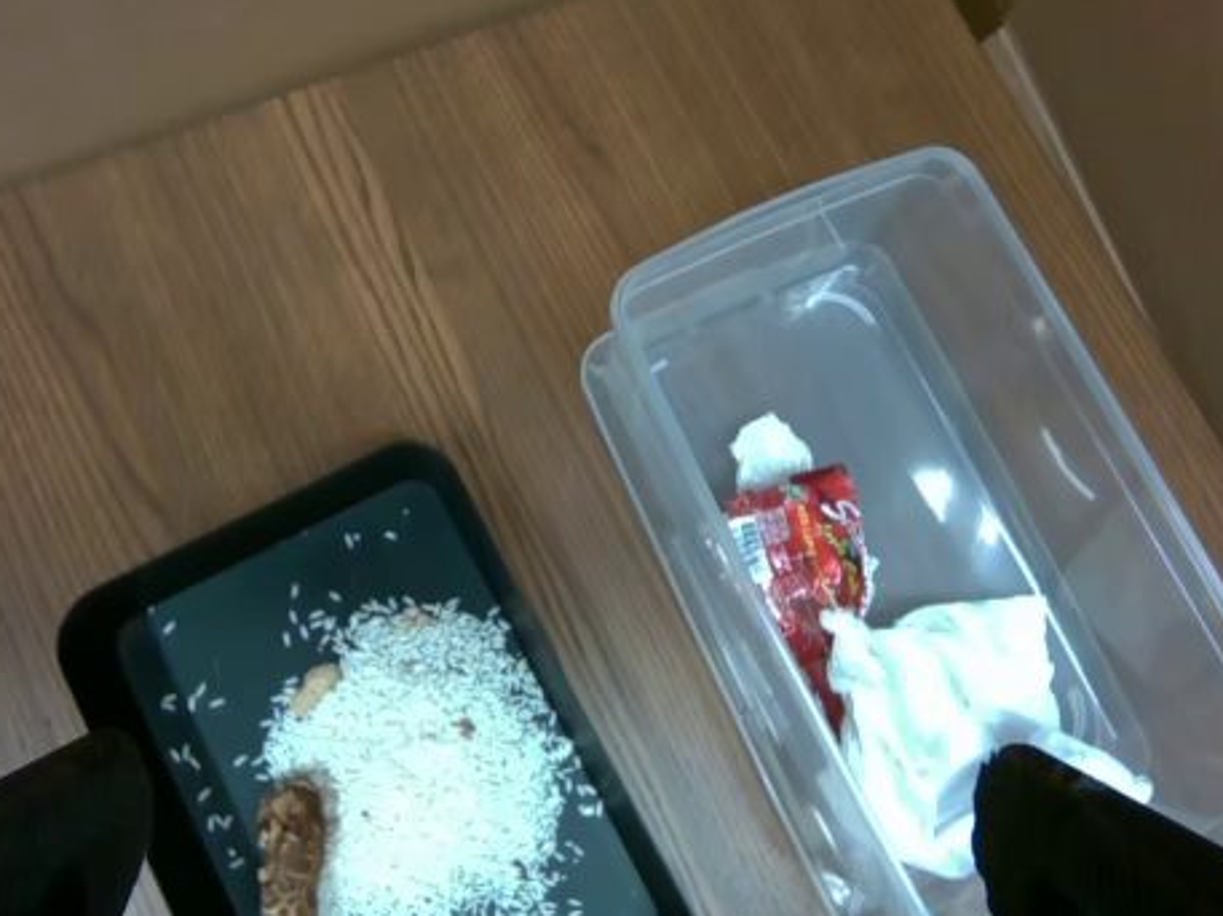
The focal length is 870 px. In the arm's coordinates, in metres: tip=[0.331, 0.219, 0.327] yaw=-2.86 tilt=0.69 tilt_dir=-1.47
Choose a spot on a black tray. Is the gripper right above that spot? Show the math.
Black tray: at (210, 590)
Where the gripper would land: (465, 694)
Offset right in the image ≈ -0.121 m
Offset up in the image ≈ 0.046 m
Image right, in the arm's axes = (cos(yaw), sin(yaw)) = (cos(-2.86), sin(-2.86)) = (-0.961, -0.278)
Image up, in the arm's axes = (-sin(yaw), cos(yaw)) = (0.278, -0.961)
Move = offset right × image right + offset up × image up = -0.121 × (-0.961, -0.278) + 0.046 × (0.278, -0.961) = (0.129, -0.011) m
New position = tip + move = (0.331, 0.219) + (0.129, -0.011) = (0.460, 0.208) m
Length of the move = √(0.129² + (-0.011)²) = 0.129 m
Lined up (within 0.02 m)? 0.129 ≥ 0.02, so no
